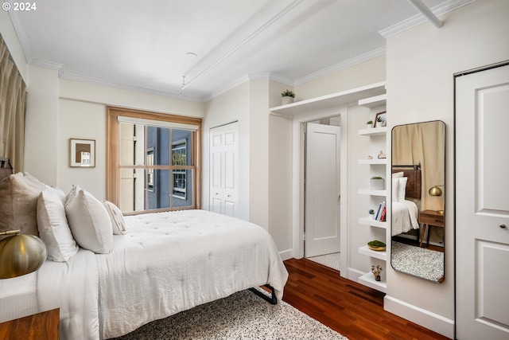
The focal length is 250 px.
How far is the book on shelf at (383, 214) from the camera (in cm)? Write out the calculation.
Opposite edges: (384, 206), (383, 221)
True span ~ 15.9 cm
Apparent span = sqrt((384 - 383)**2 + (221 - 206)**2) = 15 px
Distance = focal length * true span / apparent span = 250 * 15.9 / 15 = 265.0 cm
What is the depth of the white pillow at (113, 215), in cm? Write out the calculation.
Opposite edges: (109, 201), (121, 235)
True span ~ 29.9 cm
Apparent span = sqrt((121 - 109)**2 + (235 - 201)**2) = 36 px
Distance = focal length * true span / apparent span = 250 * 29.9 / 36 = 207.6 cm
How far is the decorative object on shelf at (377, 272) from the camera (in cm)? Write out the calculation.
Opposite edges: (377, 264), (377, 281)
True span ~ 17.1 cm
Apparent span = 281 - 264 = 17 px
Distance = focal length * true span / apparent span = 250 * 17.1 / 17 = 251.5 cm
